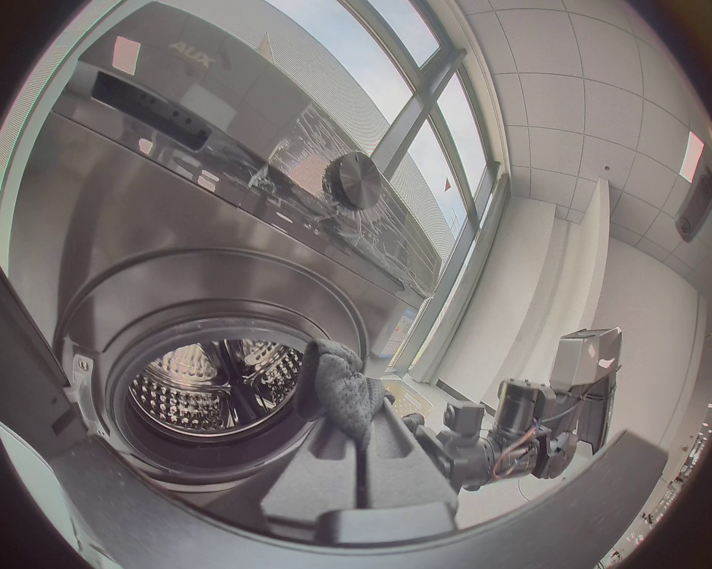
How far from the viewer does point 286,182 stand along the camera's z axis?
14.0 cm

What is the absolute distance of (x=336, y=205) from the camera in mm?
177

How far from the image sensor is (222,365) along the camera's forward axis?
0.449m

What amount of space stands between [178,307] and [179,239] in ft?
0.197

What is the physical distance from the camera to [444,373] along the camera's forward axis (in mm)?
2077

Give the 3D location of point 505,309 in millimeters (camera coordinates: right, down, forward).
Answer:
(1747, 296, 1881)

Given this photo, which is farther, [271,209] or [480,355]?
[480,355]

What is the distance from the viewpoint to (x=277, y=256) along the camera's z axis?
0.168 meters

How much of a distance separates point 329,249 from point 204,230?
11.7 centimetres

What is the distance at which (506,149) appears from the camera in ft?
4.963

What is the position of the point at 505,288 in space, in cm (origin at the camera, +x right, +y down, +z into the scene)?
(176.6, 5.5, 191.8)

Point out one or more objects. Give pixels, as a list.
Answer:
- cloth (338, 377)

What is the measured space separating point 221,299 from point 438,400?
7.311 feet

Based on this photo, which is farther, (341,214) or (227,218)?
(341,214)

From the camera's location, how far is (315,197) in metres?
0.161

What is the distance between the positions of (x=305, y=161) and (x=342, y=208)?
57mm

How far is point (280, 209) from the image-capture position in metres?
0.150

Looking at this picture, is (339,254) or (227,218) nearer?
(227,218)
